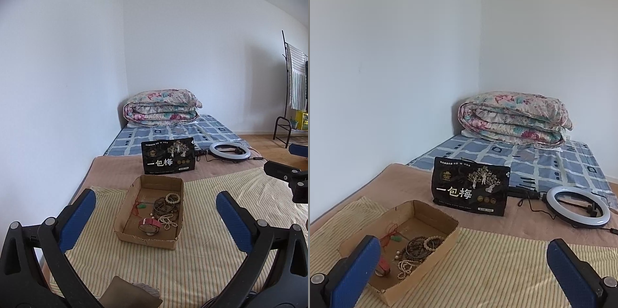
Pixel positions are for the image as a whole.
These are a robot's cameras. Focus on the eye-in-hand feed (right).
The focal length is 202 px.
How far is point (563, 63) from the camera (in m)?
1.290
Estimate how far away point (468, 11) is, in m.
1.131
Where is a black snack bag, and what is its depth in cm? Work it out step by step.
Location: (470, 190)
Edges: (431, 180), (508, 192)
Apparent size = √((508 − 431)² + (192 − 180)²) = 78 px
Real size ≈ 23.7 cm
Distance = focal length × real size ÷ apparent size = 202 × 23.7 ÷ 78 = 61.4 cm
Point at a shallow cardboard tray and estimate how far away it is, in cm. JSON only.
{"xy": [428, 260], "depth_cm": 38.2}
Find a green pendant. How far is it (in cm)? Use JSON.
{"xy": [395, 238], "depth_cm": 48.4}
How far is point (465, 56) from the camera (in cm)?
128.0
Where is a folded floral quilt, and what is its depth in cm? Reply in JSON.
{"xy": [516, 120], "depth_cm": 121.2}
